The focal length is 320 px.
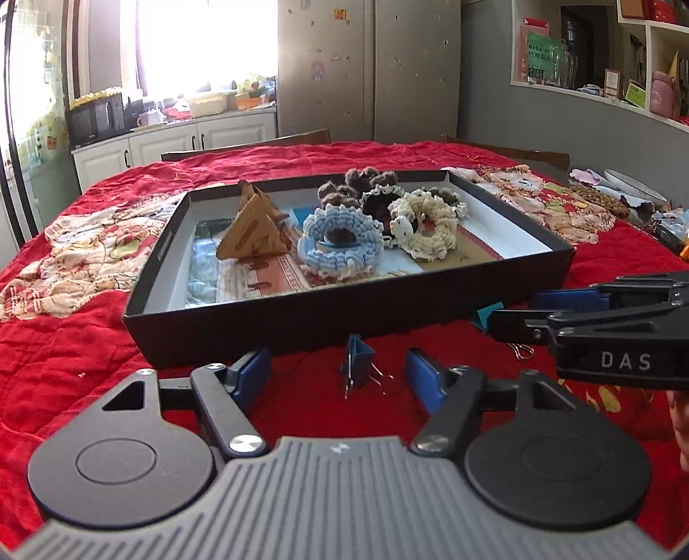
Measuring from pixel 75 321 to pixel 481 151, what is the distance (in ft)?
2.587

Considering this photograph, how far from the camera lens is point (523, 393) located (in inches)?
3.02

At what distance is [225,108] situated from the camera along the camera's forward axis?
66.33 inches

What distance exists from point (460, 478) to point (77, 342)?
253mm

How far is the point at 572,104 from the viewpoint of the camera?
819mm

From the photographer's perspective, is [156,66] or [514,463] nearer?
[514,463]

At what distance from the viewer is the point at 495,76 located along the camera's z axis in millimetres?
1184

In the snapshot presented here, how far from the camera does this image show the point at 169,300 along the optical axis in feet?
0.676

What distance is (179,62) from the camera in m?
1.657

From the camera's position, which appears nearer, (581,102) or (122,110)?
(581,102)

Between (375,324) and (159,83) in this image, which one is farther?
(159,83)

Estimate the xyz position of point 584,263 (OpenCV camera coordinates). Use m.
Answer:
(0.251, -0.010, 0.262)

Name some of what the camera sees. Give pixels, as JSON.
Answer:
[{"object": "dark blue binder clip", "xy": [356, 358]}]

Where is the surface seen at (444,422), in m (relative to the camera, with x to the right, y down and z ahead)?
(0.024, 0.035, 0.068)

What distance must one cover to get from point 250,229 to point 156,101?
2085mm

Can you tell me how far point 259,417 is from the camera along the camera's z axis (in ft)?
0.478

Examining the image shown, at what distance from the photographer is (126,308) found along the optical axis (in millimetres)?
150

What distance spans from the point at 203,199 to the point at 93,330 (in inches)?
7.43
